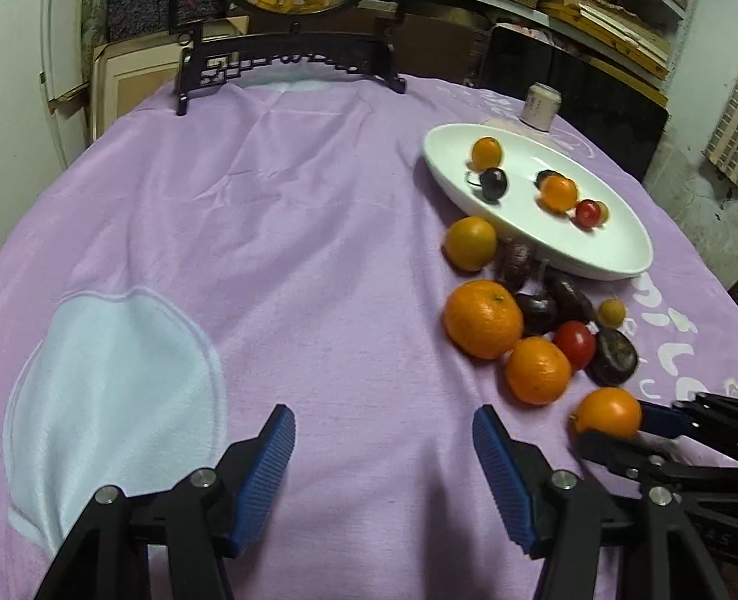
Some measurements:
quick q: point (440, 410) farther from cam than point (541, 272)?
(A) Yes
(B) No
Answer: B
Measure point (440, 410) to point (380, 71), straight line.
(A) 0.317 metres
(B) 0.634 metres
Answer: B
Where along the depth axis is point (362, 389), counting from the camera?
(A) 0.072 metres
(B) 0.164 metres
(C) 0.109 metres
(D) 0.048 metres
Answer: B
